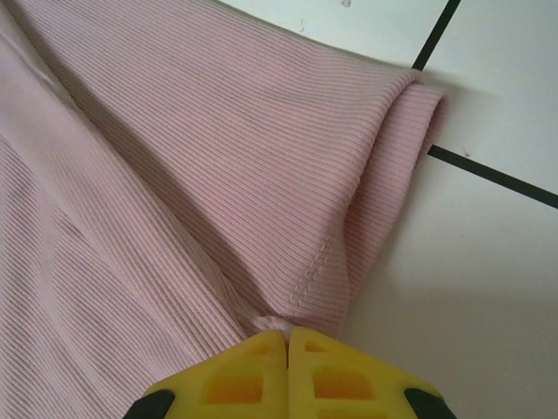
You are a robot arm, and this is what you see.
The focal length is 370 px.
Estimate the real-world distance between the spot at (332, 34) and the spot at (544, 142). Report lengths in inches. 3.3 inches
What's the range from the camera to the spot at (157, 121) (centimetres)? 15.7 centimetres
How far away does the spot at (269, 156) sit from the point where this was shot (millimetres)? 136 millimetres
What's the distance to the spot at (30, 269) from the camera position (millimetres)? 161 millimetres
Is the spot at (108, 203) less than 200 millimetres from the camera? yes
